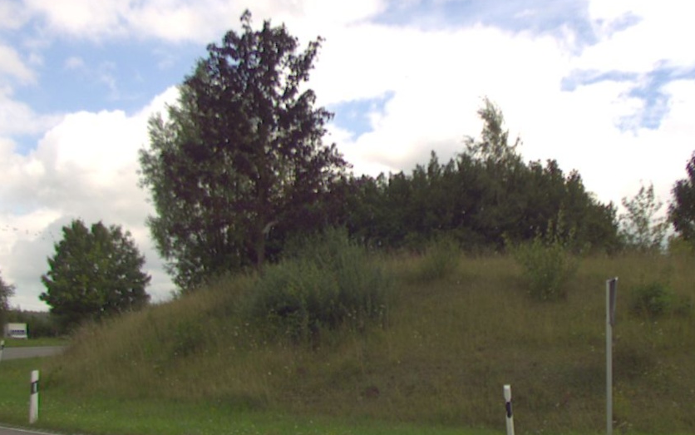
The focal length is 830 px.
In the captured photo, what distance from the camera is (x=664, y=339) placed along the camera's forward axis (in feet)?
61.9

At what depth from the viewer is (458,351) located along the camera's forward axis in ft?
61.7

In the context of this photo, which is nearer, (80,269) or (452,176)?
(452,176)

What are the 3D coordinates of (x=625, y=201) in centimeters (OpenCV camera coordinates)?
(1186, -63, 3561)

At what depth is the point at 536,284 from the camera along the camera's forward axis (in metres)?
21.2

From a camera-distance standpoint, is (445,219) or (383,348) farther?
(445,219)

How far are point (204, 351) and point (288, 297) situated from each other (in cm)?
294

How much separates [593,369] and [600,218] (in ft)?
56.4

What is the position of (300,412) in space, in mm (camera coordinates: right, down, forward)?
(-987, 4010, 17217)

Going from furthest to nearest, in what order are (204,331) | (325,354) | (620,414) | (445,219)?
(445,219) → (204,331) → (325,354) → (620,414)

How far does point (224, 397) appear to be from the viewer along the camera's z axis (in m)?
18.4

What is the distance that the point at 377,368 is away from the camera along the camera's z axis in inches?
730

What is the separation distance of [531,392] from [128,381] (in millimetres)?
10850

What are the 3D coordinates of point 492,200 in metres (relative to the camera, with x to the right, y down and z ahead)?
(5.69, -0.59, 32.71)

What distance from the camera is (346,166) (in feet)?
79.7

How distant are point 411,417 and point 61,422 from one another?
735 centimetres

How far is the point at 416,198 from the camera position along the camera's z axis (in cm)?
3265

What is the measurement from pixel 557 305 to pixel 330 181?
7260 mm

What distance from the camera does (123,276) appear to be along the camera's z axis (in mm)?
77393

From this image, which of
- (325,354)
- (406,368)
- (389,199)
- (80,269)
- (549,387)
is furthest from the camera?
(80,269)

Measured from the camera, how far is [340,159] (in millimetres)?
24124

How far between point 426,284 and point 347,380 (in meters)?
5.65
